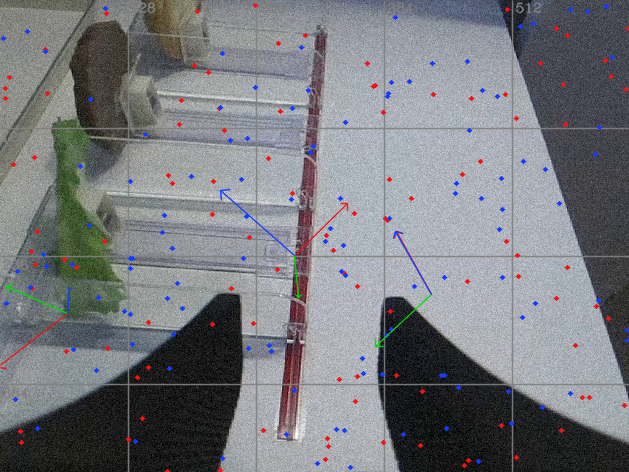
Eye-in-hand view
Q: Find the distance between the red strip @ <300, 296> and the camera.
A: The red strip @ <300, 296> sits about 31.8 centimeters away.
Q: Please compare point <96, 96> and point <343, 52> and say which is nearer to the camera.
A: It's point <96, 96>.
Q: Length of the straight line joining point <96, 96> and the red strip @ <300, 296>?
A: About 19.1 centimeters, straight-line.
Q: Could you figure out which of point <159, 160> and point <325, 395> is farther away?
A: point <159, 160>
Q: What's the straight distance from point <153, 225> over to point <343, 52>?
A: My estimate is 26.5 centimeters.
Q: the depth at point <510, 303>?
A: Roughly 32.5 centimeters.
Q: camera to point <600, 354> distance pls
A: The depth is 30.7 centimeters.
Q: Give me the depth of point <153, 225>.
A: Depth: 34.7 centimeters.
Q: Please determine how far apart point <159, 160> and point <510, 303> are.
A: Close to 28.2 centimeters.
